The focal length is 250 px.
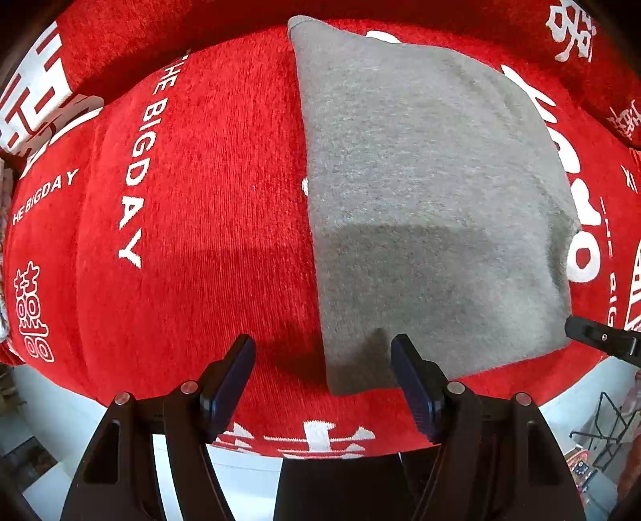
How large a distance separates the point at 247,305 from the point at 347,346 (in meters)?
0.076

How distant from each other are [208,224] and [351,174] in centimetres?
11.2

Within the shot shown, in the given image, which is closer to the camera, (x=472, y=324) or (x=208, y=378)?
(x=208, y=378)

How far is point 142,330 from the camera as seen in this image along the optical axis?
0.170m

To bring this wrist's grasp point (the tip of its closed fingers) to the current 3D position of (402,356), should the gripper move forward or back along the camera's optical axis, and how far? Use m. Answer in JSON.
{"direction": "back", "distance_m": 0.033}

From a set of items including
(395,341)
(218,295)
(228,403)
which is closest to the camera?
(228,403)

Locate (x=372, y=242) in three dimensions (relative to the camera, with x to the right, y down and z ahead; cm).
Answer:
(2.9, -1.4, 13.0)

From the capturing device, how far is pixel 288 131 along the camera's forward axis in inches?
6.86

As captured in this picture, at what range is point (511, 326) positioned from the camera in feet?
0.415

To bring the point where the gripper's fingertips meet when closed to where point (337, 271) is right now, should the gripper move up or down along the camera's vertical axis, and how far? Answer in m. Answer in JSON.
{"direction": "up", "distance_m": 0.033}

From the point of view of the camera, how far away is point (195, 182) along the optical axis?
0.571ft

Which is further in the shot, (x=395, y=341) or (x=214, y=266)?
(x=214, y=266)

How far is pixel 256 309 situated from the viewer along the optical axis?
0.546 feet

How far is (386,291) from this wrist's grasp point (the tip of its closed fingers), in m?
0.043

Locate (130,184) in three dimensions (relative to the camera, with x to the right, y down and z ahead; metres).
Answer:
(-0.189, -0.084, 0.178)

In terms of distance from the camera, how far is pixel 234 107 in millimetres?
179

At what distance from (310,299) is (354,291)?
4.2 centimetres

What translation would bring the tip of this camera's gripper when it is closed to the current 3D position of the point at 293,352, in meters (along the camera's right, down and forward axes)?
(-0.019, 0.025, 0.035)

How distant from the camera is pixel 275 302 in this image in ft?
0.545

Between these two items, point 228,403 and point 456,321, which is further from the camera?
point 456,321

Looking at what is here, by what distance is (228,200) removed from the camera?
17.2 centimetres

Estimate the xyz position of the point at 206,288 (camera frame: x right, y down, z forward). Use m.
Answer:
(-0.085, 0.015, 0.168)

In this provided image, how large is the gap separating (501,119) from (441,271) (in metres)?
0.142

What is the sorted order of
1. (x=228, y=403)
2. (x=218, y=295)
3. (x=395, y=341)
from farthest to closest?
(x=218, y=295)
(x=395, y=341)
(x=228, y=403)

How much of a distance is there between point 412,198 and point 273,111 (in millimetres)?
141

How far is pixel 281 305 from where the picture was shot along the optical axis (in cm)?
16.6

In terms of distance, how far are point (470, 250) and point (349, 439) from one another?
0.600 feet
